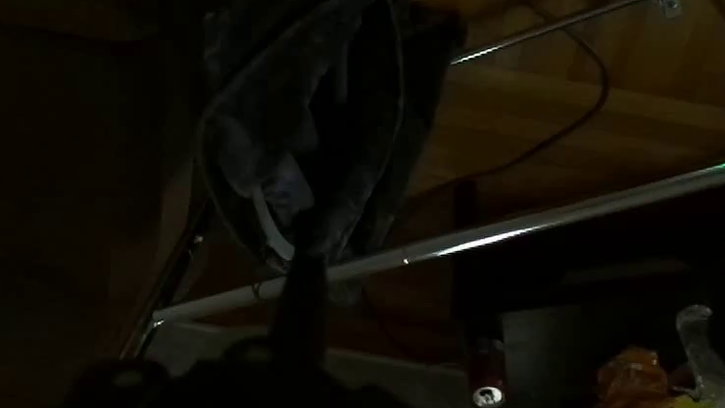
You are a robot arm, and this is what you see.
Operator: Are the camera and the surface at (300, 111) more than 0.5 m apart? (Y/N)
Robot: Y
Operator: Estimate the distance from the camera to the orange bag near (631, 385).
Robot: 1.22 m
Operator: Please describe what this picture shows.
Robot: The picture shows a dimly lit scene in which dark fabric hangs by a shiny metal rail above a wooden surface, with a drink can and some crumpled packaging near the lower right.
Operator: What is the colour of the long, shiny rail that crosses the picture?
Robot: Silver.
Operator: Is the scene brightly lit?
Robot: No, it is very dark.
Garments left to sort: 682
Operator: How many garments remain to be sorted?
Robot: There are 682 garments left to sort.
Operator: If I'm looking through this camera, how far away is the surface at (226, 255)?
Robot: 1.85 m
